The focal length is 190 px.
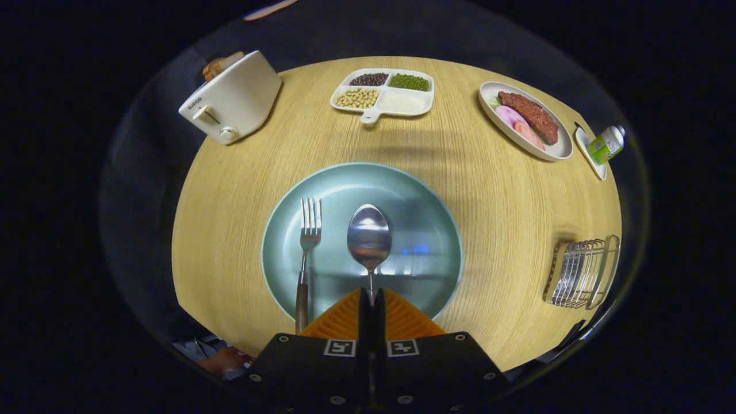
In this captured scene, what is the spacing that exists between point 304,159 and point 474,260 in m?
0.262

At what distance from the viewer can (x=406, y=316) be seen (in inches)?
3.80

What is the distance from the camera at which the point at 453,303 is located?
17.4cm

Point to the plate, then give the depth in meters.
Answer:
(428,276), 0.175 meters

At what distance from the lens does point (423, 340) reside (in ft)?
0.210

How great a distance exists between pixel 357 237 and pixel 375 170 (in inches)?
3.19

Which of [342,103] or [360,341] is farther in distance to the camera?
[342,103]

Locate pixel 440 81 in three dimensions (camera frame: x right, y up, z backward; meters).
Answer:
(0.131, 0.296, -0.260)

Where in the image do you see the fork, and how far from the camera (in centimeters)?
[306,245], 19.5 centimeters

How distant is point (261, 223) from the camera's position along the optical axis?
0.744 ft

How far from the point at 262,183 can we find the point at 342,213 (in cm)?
14.5

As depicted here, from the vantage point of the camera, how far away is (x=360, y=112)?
0.830 feet

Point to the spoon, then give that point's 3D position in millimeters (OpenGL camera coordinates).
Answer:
(369, 237), at (-4, -24, -176)

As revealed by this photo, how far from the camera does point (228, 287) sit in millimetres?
211

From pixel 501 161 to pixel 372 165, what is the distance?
179mm

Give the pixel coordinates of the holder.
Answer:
(582, 273)

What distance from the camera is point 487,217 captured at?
7.53 inches

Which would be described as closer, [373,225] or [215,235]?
[373,225]

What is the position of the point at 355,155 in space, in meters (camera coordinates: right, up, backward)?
(-0.023, 0.088, -0.233)

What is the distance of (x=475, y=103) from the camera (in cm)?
23.6

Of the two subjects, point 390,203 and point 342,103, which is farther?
point 342,103
